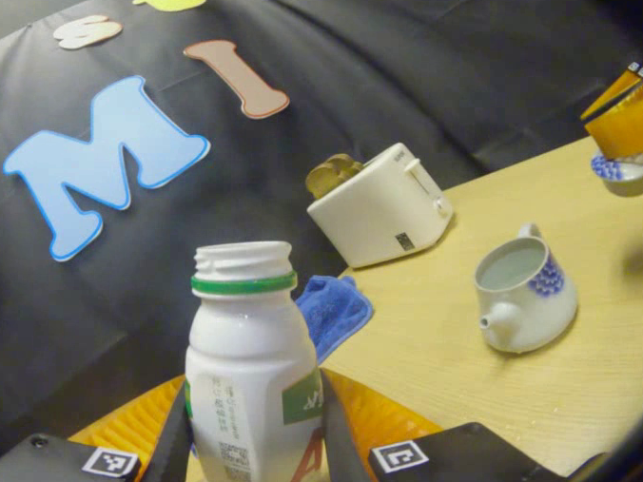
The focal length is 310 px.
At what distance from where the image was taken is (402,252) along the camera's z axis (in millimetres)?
496

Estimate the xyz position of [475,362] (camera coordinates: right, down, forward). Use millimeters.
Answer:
(144, 118, 223)

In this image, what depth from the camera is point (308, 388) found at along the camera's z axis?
0.104m

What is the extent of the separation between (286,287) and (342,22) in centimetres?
91.2

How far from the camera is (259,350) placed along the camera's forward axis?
94 millimetres

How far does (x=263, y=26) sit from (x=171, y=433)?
1038 millimetres

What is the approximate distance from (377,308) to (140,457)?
1.283 ft

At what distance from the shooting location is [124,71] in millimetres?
474

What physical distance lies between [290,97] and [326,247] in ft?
1.410

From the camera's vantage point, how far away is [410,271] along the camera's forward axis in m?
0.463

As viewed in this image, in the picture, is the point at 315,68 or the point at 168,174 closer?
the point at 168,174

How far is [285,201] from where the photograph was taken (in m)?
0.589

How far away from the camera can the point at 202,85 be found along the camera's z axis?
0.559m

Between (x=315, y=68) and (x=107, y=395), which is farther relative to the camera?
(x=315, y=68)

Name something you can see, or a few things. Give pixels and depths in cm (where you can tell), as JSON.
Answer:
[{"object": "desk", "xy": [494, 388]}, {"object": "cream toaster", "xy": [384, 205], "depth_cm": 45.4}, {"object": "crumpled blue towel", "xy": [334, 310], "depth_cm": 42.8}]

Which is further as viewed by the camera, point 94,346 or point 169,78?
point 169,78

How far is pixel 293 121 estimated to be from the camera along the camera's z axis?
65.4 cm

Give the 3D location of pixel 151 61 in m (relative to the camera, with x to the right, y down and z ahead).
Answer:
(-0.370, -0.500, 0.513)
